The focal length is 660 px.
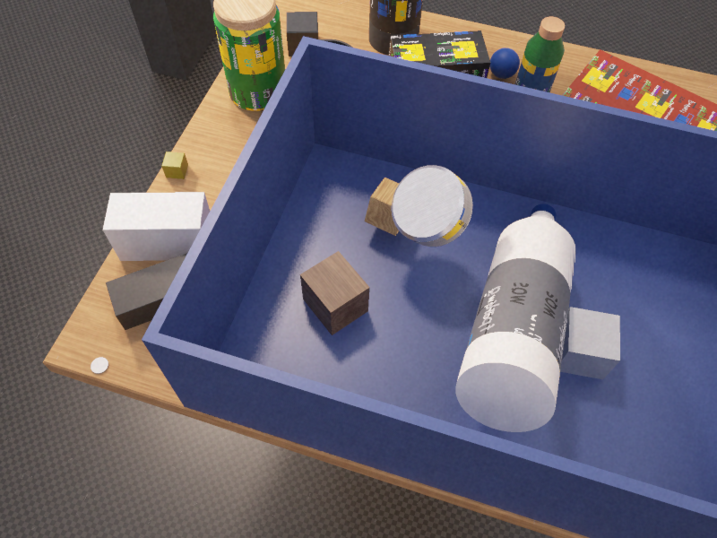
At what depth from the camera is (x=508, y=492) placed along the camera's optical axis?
600 mm

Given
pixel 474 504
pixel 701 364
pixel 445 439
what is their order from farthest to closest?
pixel 701 364
pixel 474 504
pixel 445 439

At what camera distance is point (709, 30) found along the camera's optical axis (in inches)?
92.10

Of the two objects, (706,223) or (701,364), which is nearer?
(701,364)

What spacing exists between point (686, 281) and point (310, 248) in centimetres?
45.3

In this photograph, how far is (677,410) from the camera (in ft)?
2.32

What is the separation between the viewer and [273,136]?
71.7 centimetres

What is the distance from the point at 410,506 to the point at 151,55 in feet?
5.19

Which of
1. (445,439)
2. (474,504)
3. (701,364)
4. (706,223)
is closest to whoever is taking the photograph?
(445,439)

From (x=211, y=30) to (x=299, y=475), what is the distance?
4.984 feet

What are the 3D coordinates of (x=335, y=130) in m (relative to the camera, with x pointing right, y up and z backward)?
(-0.030, 0.180, -0.857)

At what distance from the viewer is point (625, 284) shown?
786mm

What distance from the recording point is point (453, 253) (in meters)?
0.81

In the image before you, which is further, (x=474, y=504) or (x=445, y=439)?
(x=474, y=504)

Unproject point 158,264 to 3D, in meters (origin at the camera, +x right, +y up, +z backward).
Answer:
(-0.228, 0.005, -0.751)

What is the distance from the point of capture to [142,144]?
202.7 centimetres

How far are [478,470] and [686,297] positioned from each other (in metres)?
0.38

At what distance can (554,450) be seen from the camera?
682 millimetres

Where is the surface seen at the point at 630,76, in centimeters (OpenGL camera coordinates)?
(39.5, 27.9, -95.7)

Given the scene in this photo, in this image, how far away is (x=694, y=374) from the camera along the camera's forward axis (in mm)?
728

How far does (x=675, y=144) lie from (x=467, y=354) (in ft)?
1.10

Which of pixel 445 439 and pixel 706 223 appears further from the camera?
pixel 706 223

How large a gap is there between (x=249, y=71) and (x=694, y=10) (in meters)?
2.17
